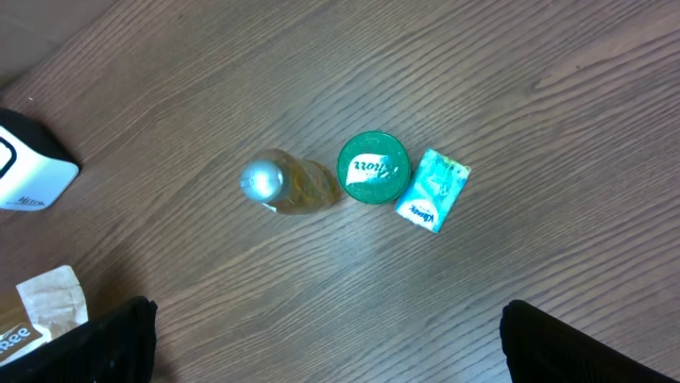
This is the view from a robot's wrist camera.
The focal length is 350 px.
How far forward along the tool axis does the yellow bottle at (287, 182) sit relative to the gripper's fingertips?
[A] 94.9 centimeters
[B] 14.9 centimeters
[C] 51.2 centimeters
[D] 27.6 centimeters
B
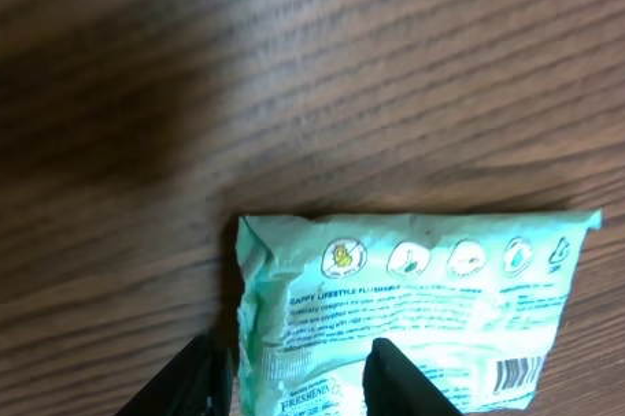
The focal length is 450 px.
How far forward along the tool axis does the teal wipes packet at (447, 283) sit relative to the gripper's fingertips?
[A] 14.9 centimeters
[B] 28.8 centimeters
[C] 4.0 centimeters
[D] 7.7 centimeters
C
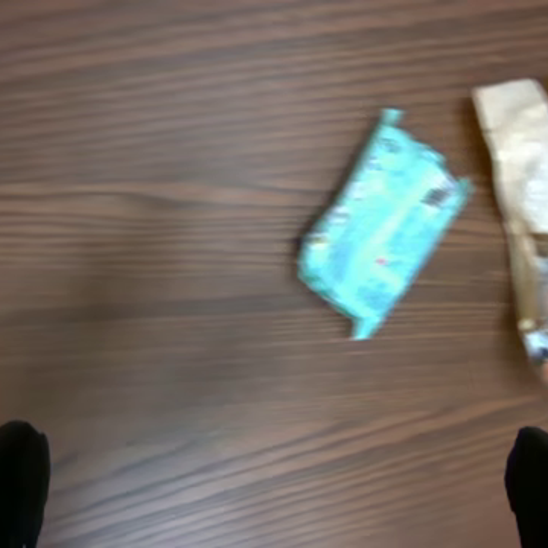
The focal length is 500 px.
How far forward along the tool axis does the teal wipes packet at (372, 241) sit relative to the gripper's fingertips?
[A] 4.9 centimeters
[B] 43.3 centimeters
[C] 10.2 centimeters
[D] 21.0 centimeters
D
